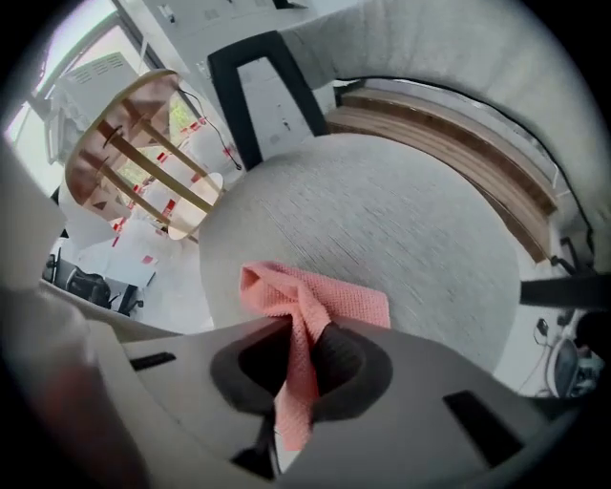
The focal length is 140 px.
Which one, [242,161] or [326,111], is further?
[326,111]

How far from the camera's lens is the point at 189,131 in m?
0.639

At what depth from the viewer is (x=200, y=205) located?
1.441 ft

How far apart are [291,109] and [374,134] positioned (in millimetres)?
578

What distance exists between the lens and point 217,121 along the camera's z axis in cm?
63.1

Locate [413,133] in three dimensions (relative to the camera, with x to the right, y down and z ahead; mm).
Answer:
(643, -648, 614)

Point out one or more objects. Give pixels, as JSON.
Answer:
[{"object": "pink cloth", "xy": [326, 301]}]

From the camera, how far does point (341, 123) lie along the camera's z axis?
0.819 m

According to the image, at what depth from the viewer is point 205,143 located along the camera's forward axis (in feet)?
2.433

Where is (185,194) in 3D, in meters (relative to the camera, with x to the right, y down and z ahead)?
(-0.404, -0.160, 0.387)

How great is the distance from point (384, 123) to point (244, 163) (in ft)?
3.289

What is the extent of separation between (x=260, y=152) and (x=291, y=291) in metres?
0.245

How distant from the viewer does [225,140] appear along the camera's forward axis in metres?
0.799

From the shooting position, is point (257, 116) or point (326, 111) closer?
point (257, 116)

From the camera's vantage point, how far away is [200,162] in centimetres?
81.8

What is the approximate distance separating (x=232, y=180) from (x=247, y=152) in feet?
2.701

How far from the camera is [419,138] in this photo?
58.5cm
